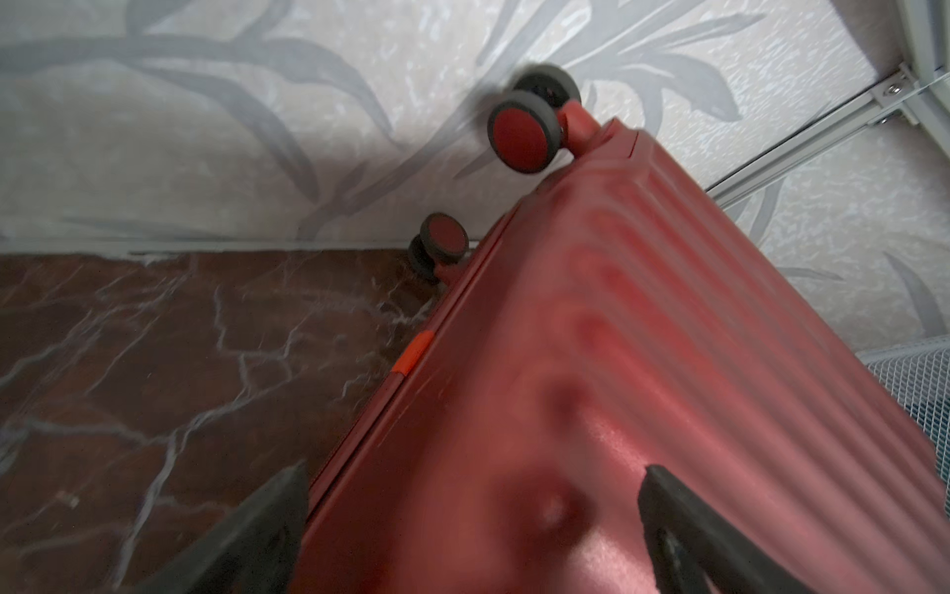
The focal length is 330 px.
Prompt: In the direction the gripper is pointing, how far off is the red wheel at column 522, row 120?
Response: 20.2 centimetres.

Prompt: State whether the red wheel at column 522, row 120 appears left or right of the gripper.
Response: Right.

Prompt: left/right distance from the fingertips to the suitcase wheel at column 546, row 81
Response: Right by 5.5 centimetres.

Prompt: What is the projected distance from the fingertips to the suitcase wheel at column 546, row 81 along the approach direction?
Response: 23.0 centimetres.

